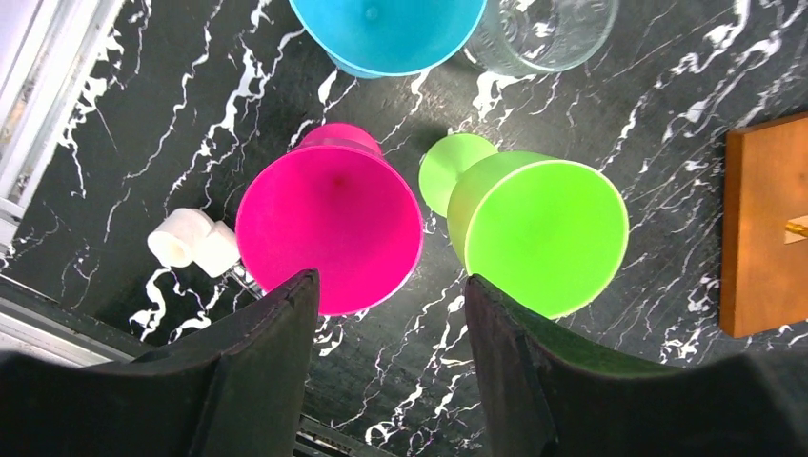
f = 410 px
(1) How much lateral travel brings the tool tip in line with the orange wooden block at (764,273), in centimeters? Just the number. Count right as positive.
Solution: +36.1
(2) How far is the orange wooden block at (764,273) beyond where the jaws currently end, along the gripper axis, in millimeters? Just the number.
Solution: 141
